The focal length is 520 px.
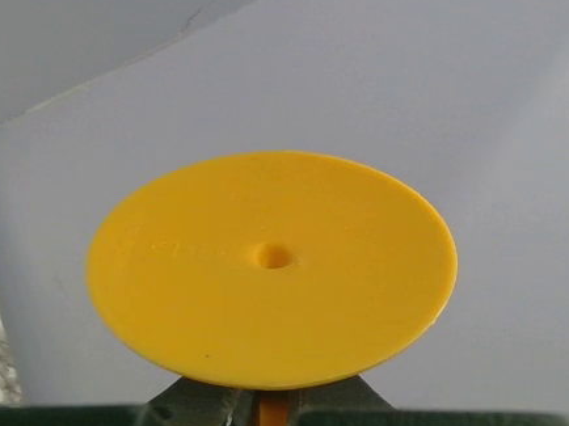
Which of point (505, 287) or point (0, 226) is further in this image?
point (0, 226)

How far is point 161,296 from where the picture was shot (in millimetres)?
99

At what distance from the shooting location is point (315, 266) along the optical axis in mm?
103

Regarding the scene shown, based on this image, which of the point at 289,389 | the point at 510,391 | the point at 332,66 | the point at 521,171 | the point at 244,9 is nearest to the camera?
the point at 289,389

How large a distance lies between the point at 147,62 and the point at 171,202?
712 millimetres

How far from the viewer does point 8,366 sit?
2.248 ft

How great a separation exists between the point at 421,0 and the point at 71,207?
1.866ft

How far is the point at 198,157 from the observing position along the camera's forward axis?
0.73 m

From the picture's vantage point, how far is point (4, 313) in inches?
28.64

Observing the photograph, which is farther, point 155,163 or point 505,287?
point 155,163

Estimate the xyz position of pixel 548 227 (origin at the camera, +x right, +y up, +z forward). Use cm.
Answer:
(31.8, -1.7, 60.2)

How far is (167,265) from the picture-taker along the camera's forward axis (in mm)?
105

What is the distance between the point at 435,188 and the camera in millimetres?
642

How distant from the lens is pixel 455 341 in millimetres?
606

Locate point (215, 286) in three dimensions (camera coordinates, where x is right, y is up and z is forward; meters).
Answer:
(-0.013, -0.014, 0.101)

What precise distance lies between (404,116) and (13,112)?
57.8 cm

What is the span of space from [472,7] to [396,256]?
2.194 feet

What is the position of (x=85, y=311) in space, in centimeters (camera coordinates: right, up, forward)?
(-28.2, -14.0, 73.2)

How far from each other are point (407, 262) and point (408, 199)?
2.0 cm

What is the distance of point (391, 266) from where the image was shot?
0.10 m

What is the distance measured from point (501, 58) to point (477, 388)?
41.3 cm

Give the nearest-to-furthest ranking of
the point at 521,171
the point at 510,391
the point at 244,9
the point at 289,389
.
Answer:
the point at 289,389 < the point at 510,391 < the point at 521,171 < the point at 244,9

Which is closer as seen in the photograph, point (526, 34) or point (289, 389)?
point (289, 389)
